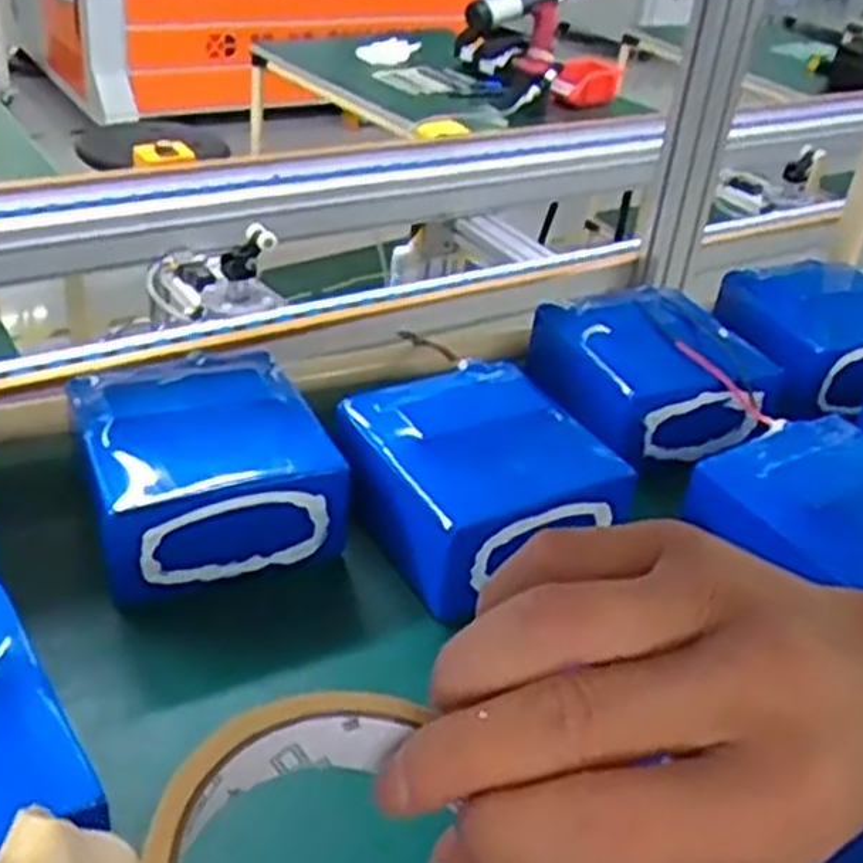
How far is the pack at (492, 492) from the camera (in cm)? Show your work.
Edge pixels: (410, 586), (617, 454)
True span ≈ 16.2 cm
Span in the image = √((617 − 410)² + (586 − 454)²) = 246 px
Focal length ≈ 1000 px
Distance = focal length × true span ÷ span in the image = 1000 × 16.2 ÷ 246 = 65.9 cm
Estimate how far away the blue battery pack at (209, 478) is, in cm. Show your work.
Edge pixels: (97, 520), (347, 463)
True span ≈ 16.3 cm
Span in the image = √((347 − 97)² + (520 − 463)²) = 256 px
Distance = focal length × true span ÷ span in the image = 1000 × 16.3 ÷ 256 = 63.7 cm
